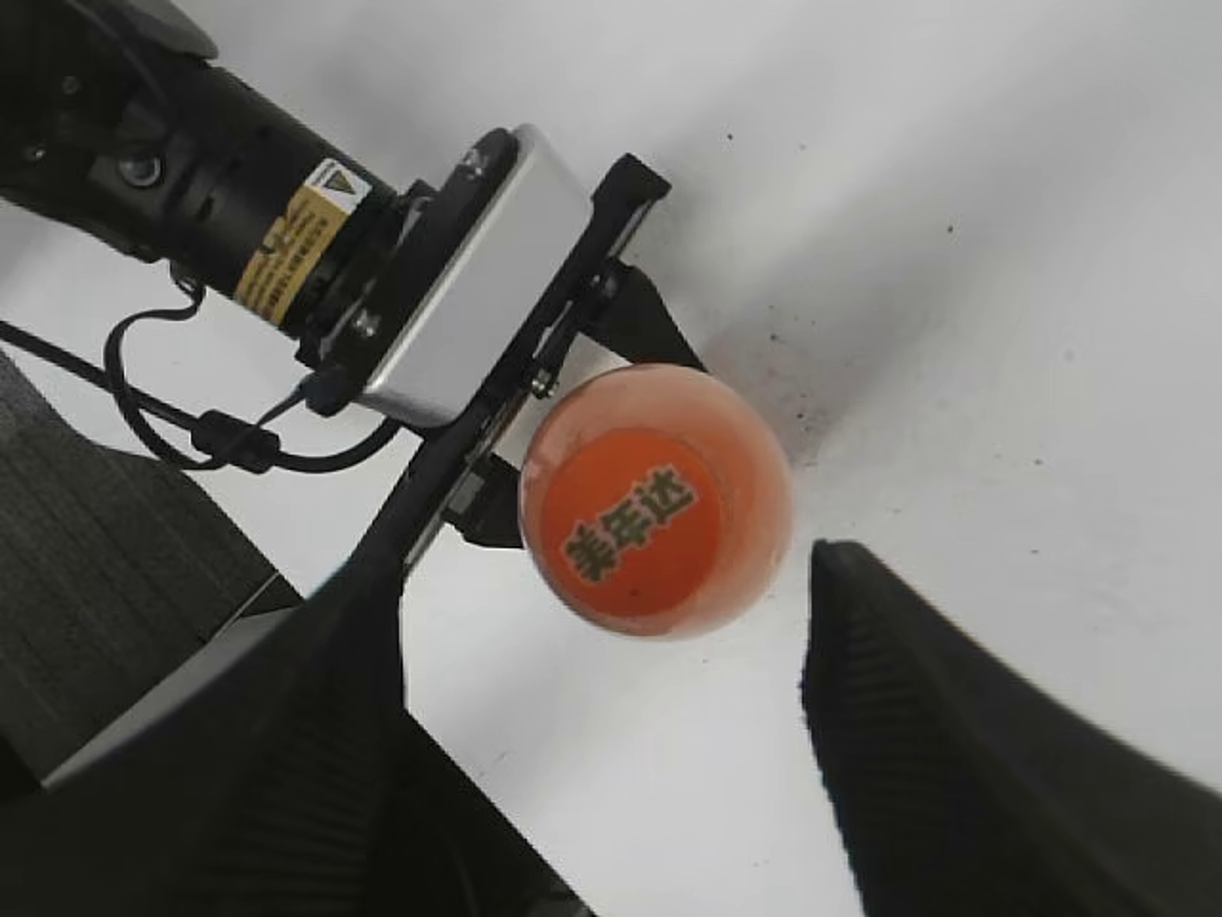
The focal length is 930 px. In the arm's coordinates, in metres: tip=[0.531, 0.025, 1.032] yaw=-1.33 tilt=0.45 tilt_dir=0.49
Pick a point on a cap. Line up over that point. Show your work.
Cap: at (631, 533)
Going straight down, the gripper lands at: (622, 586)
Offset right in the image ≈ 0.001 m
Offset up in the image ≈ 0.008 m
Image right, in the arm's axes = (cos(yaw), sin(yaw)) = (cos(-1.33), sin(-1.33)) = (0.238, -0.971)
Image up, in the arm's axes = (-sin(yaw), cos(yaw)) = (0.971, 0.238)
Move = offset right * image right + offset up * image up = 0.001 * (0.238, -0.971) + 0.008 * (0.971, 0.238) = (0.008, 0.001) m
New position = tip + move = (0.531, 0.025) + (0.008, 0.001) = (0.539, 0.026) m
Length of the move = sqrt(0.008^2 + 0.001^2) = 0.008 m
Already lined up (within 0.02 m)? 0.008 < 0.02, so yes
